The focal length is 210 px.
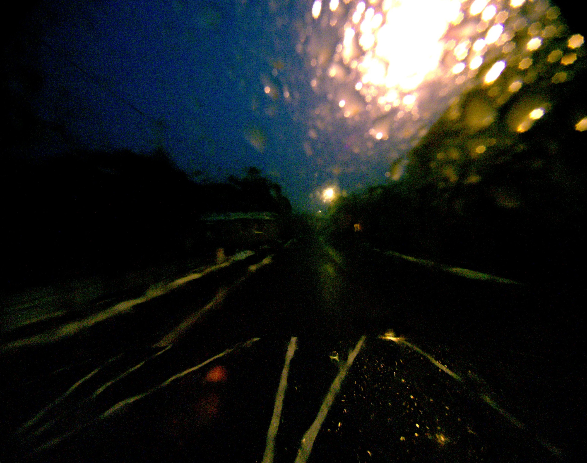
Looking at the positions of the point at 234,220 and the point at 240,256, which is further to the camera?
the point at 234,220

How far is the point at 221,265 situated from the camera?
9082mm

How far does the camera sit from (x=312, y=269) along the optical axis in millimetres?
8536

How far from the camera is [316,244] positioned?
76.9 feet

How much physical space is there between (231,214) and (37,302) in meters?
17.2

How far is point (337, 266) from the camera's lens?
9.13 meters

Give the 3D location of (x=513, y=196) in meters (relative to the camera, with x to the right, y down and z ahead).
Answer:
(8.53, -1.44, 8.04)

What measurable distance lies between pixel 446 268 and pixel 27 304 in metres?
11.8

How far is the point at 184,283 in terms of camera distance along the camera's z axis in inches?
245

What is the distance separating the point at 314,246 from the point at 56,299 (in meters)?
17.1

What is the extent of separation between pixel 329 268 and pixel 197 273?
16.8 ft

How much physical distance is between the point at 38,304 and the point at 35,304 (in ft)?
0.31

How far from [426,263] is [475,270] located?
1.76 m

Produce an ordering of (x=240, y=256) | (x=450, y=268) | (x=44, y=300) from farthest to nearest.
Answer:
1. (x=240, y=256)
2. (x=450, y=268)
3. (x=44, y=300)

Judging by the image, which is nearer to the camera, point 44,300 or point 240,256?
point 44,300

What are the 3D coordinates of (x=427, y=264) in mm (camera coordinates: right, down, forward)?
(5754, 1308, 8906)

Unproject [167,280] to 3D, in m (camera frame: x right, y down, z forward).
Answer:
(-3.64, 1.34, 5.91)

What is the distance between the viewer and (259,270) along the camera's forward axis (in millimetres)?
8784

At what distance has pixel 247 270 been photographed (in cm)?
840

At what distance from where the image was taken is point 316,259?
11.4 metres

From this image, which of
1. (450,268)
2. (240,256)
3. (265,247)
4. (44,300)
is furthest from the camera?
(265,247)

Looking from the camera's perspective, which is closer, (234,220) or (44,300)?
(44,300)

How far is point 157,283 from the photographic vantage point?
18.5 feet
